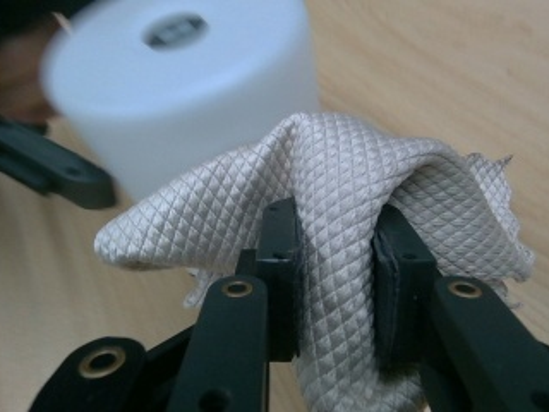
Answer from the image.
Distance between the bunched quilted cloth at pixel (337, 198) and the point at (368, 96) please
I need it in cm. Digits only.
19.6

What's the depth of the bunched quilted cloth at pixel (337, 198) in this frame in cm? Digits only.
8.5

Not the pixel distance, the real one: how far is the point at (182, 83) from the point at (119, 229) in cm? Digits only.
4.2

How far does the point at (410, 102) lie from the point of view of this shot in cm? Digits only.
24.8

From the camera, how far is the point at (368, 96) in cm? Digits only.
25.9

